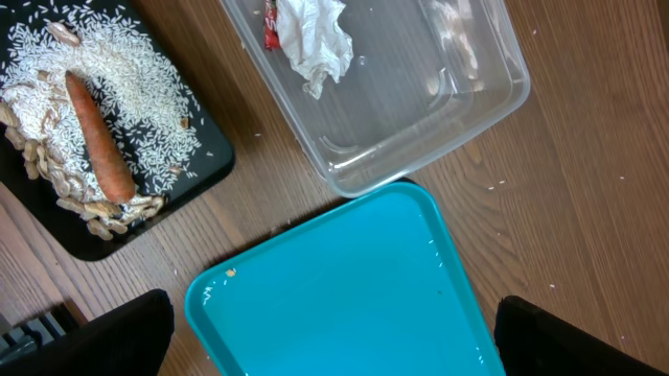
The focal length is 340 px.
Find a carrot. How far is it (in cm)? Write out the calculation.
Pixel: (110, 167)
Opposite edges: (66, 81), (126, 202)
Apparent span = √((126 − 66)² + (202 − 81)²) = 135 px
Actual span ≈ 12.2 cm
Distance from the camera = focal length × actual span / apparent span = 340 × 12.2 / 135 = 30.7 cm
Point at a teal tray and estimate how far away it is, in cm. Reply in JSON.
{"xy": [345, 301], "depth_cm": 40.0}
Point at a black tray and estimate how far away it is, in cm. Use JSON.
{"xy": [85, 245], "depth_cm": 33.6}
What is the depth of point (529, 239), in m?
0.42
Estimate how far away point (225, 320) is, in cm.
38.3
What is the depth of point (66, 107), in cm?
31.4
